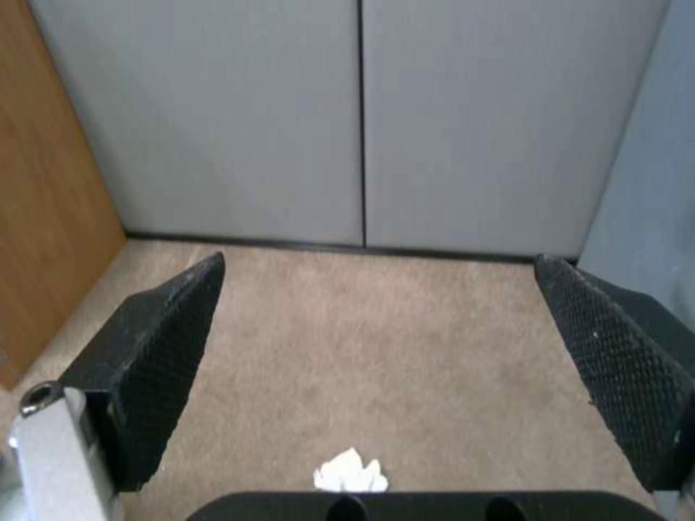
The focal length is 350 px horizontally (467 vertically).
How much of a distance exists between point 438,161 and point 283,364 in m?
0.376

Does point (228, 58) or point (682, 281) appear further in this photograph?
point (228, 58)

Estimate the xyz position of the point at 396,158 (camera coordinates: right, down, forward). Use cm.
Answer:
(8.9, -13.5, 63.8)

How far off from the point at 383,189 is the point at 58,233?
0.605m

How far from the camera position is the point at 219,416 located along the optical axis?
52.2 centimetres

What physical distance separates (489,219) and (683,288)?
32.0 centimetres

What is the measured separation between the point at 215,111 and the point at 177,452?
1.431ft

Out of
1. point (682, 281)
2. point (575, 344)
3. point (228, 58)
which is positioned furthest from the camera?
point (228, 58)

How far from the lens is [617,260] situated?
0.505 m

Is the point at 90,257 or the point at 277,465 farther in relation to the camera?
the point at 90,257

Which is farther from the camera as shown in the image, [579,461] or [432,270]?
[432,270]

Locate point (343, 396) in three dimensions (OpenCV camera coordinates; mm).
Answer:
(-5, 157, 534)

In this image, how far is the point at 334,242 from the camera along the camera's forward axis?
0.767 metres

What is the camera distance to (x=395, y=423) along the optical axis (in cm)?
50.2

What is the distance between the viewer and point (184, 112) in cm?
66.0

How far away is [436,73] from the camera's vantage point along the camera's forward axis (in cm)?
54.7

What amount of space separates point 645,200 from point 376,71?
398mm

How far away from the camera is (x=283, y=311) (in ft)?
2.120

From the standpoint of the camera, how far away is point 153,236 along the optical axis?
81.0 cm

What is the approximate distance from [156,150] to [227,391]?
1.367 feet

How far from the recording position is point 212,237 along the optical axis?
80.4 cm

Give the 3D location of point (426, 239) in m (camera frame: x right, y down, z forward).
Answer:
(0.163, -0.028, 0.730)

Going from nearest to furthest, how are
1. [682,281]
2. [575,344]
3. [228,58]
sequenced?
1. [575,344]
2. [682,281]
3. [228,58]
